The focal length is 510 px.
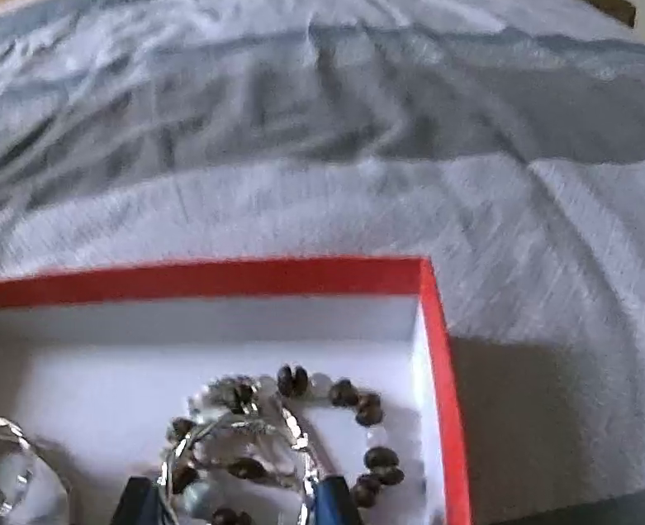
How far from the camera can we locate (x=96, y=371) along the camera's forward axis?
0.171 meters

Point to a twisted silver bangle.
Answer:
(228, 488)

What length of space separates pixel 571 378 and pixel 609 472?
37mm

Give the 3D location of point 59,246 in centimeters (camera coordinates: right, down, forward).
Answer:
(-12.9, -1.2, 22.9)

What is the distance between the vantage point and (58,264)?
219mm

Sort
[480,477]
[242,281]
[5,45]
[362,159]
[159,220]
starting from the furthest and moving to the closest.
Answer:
[5,45]
[362,159]
[159,220]
[242,281]
[480,477]

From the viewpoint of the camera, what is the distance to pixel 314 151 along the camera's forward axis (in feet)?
0.871

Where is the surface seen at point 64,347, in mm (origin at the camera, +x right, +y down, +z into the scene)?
(-100, 31, 178)

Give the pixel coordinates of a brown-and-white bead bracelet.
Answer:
(359, 429)

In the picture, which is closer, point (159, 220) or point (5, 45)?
point (159, 220)

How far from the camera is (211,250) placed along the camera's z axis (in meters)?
0.215

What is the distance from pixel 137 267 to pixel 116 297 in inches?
0.62

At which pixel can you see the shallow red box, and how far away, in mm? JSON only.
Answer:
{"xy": [444, 381], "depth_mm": 129}

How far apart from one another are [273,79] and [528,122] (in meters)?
0.177

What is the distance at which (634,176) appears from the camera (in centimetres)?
25.5

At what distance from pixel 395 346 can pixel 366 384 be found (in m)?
0.017

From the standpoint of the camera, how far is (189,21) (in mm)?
528

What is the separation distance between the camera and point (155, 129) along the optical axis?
1.007ft

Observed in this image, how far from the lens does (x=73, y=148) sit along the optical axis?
30.3 centimetres

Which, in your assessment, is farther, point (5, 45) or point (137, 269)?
point (5, 45)
